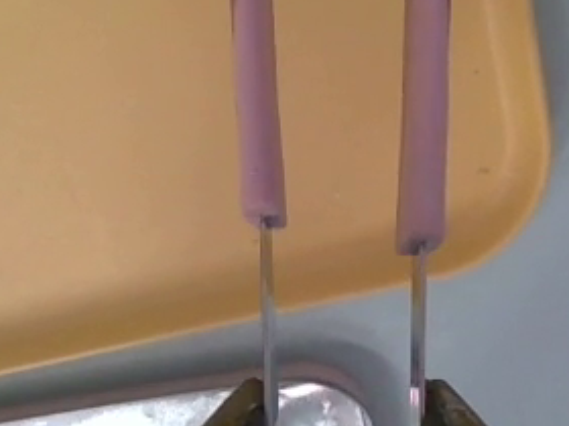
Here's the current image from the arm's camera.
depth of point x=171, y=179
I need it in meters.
Looks like 0.236 m.
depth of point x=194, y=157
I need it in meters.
Looks like 0.233 m.
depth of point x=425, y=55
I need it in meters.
Looks like 0.132 m.
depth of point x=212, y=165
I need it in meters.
Looks like 0.234 m.
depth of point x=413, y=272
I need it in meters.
Looks like 0.231 m.
